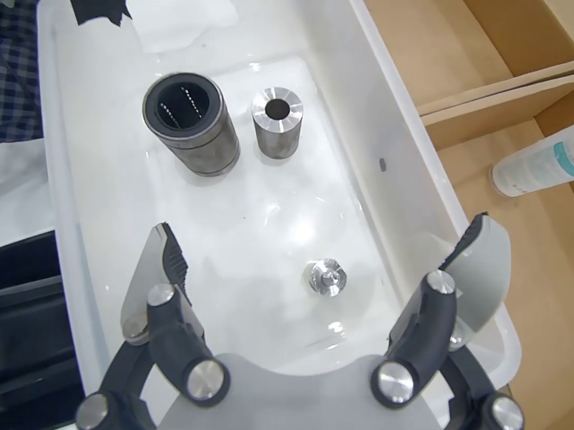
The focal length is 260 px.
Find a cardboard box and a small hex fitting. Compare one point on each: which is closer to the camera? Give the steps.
Cardboard box: at (565, 266), depth ≈ 23.4 cm
Small hex fitting: at (327, 277), depth ≈ 20.3 cm
Depths: 20.3 < 23.4
Closer to the camera: small hex fitting
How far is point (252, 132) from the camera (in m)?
0.238
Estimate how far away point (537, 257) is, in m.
0.233
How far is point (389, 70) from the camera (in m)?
0.147
